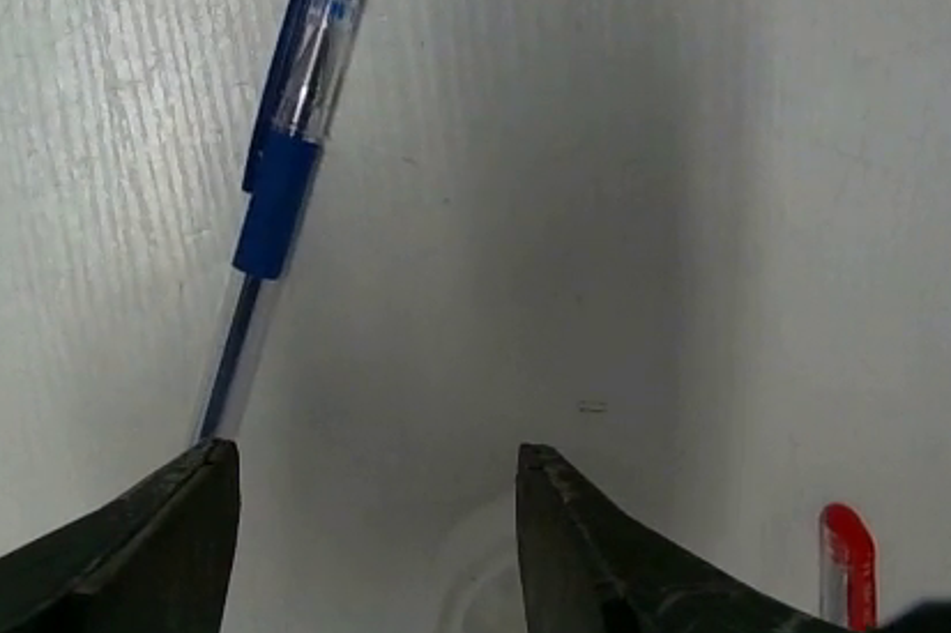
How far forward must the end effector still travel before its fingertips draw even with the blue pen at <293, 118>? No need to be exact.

7 centimetres.

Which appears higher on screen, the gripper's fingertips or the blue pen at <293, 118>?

The blue pen at <293, 118>.

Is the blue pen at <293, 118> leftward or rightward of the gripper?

Left.

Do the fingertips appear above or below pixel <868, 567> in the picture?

Above.

